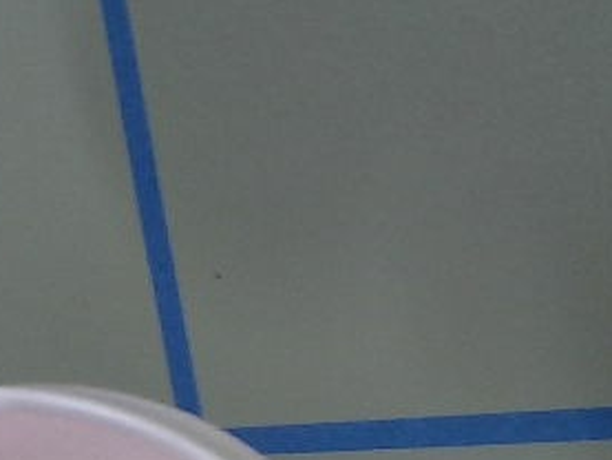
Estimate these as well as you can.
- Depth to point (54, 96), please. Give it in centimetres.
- 36.1 centimetres
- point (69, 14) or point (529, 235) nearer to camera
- point (529, 235)
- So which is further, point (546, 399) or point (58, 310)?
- point (58, 310)
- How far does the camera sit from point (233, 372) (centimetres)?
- 35.1 centimetres
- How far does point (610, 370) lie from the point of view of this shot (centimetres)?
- 30.4 centimetres
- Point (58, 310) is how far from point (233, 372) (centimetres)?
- 7.2 centimetres
